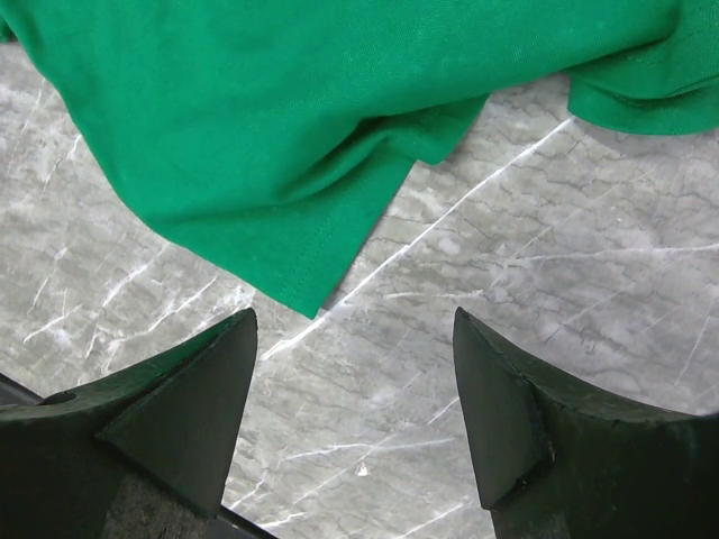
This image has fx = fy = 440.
The camera sees pixel x=495, y=483 at a depth of 10 centimeters.
In this photo, of pixel x=552, y=53 and pixel x=440, y=238, the one closer to the camera is pixel x=552, y=53.
Pixel x=43, y=51 lies at a distance from pixel x=440, y=238 of about 21 centimeters.
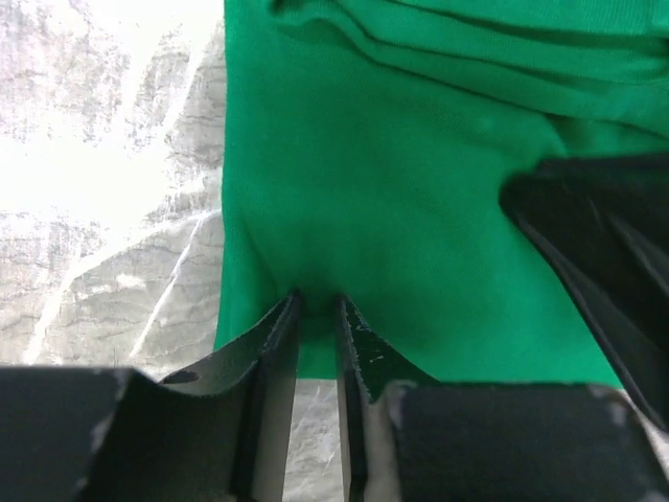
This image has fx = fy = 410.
The camera sees pixel x=530, y=287 at a depth of 16 centimeters.
In this photo, of pixel x=129, y=297 and pixel x=356, y=347, the one closer to the camera is pixel x=356, y=347.
Pixel x=395, y=40 lies at a distance from pixel x=636, y=369 of about 11 centimeters.
